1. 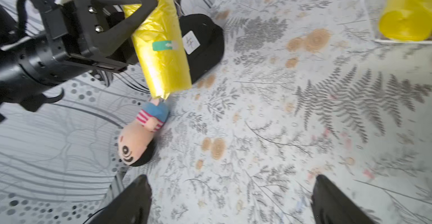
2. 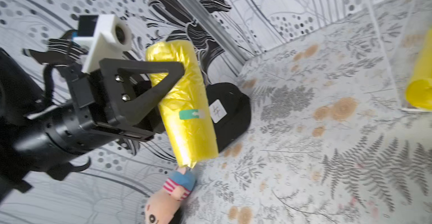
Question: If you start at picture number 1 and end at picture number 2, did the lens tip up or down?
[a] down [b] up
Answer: [b]

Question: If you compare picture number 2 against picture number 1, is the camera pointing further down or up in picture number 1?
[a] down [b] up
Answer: [a]

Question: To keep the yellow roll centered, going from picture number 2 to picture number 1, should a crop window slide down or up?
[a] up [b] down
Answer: [a]

